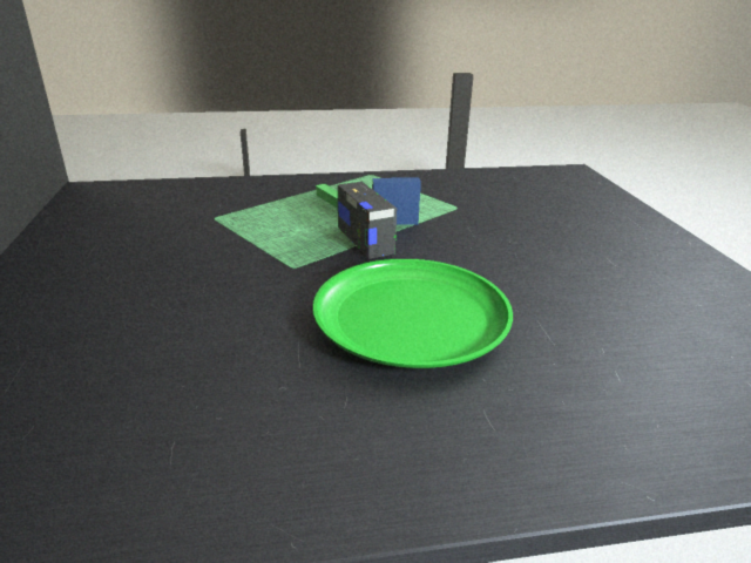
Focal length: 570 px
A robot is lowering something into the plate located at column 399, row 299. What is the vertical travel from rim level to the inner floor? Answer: 17 millimeters
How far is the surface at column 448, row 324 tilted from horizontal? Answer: 0 deg
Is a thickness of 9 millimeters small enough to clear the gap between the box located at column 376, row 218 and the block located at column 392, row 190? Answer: Yep
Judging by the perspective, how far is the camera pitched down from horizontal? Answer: 29 deg
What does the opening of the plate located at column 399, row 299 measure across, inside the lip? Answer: 229 millimeters
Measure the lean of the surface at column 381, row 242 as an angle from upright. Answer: 0 deg
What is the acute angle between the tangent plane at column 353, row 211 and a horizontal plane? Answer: 90 deg
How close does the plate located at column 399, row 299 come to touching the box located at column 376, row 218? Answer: 48 millimeters
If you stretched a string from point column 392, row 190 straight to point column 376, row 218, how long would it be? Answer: 125 millimeters
